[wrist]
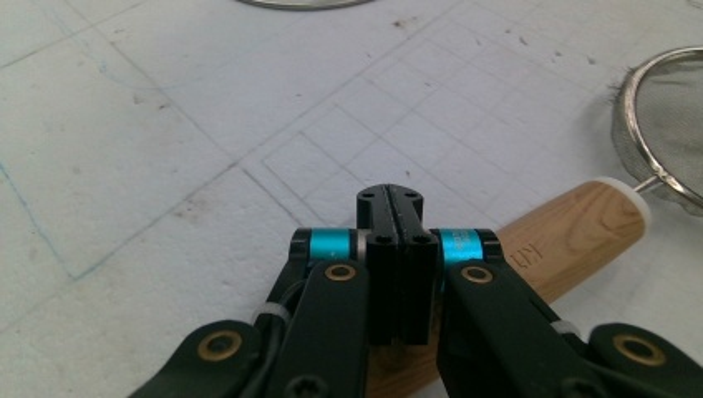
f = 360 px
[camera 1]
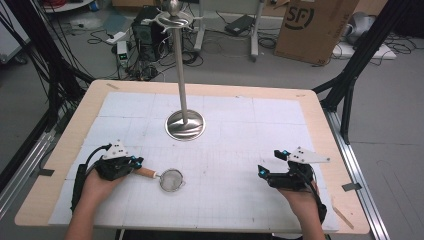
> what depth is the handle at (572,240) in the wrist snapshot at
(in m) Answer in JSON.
{"answer_m": 0.093}
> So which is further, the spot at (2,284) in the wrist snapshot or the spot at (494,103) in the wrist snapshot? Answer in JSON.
{"answer": "spot at (494,103) in the wrist snapshot"}
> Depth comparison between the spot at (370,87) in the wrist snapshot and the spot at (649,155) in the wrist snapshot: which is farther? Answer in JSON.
{"answer": "spot at (370,87) in the wrist snapshot"}
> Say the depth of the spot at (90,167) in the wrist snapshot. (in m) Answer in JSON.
{"answer_m": 0.137}
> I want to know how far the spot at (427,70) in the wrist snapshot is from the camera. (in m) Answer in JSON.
{"answer_m": 0.160}
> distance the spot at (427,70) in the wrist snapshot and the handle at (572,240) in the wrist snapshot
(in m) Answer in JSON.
{"answer_m": 0.099}
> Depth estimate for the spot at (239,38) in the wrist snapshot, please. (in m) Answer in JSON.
{"answer_m": 0.175}
